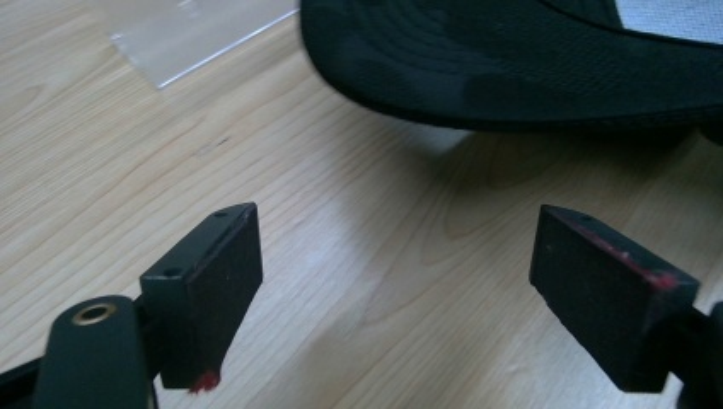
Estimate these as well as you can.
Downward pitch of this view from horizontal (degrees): 58 deg
